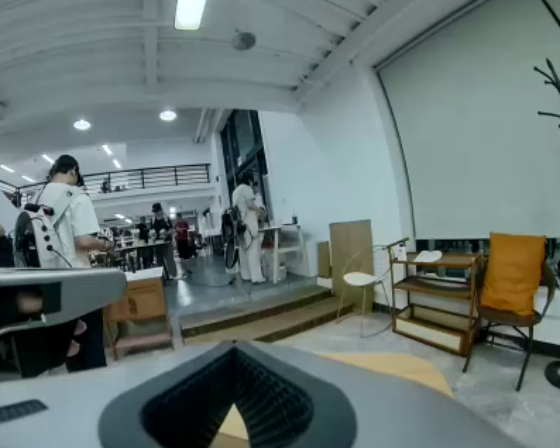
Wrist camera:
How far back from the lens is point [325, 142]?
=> Roughly 8.8 feet.
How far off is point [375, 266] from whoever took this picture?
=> Roughly 7.3 feet.
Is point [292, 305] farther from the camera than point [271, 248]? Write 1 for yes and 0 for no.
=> 0
